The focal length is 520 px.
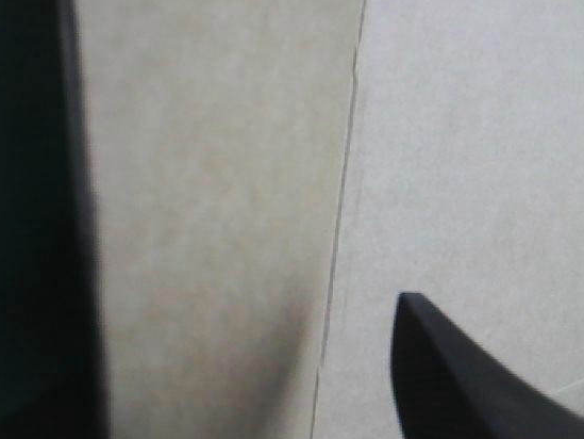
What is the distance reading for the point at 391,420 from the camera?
210 mm

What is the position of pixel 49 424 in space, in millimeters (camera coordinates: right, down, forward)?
(-31, 26, 70)

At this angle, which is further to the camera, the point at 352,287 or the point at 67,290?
the point at 352,287

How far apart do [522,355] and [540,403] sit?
0.602ft

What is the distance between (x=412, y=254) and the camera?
18.7 cm

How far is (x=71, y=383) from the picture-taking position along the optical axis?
8.1cm

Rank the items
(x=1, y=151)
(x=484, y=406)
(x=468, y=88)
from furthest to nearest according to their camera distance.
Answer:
(x=468, y=88) → (x=1, y=151) → (x=484, y=406)

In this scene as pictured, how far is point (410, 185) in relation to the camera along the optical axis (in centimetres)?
17.6

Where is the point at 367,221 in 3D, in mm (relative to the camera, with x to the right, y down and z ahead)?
(25, 0, 171)

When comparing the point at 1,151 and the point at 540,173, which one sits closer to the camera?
the point at 1,151

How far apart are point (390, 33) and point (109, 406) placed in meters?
0.124

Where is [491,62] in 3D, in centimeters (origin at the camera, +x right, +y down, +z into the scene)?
(6.8, -5.3, 17.7)

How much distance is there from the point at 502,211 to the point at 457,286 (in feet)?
0.110

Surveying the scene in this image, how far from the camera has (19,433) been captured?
0.222 feet

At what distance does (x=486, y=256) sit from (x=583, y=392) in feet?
0.442

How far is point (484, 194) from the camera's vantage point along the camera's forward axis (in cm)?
19.6

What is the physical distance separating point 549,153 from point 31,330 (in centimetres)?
18.8

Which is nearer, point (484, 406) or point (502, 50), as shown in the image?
point (484, 406)

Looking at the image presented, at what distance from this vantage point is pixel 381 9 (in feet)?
0.486

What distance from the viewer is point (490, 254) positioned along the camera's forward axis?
209mm

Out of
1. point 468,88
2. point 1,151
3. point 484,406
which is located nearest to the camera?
point 484,406

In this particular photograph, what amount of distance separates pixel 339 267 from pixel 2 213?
9.8 cm

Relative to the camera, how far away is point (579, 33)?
0.194 metres
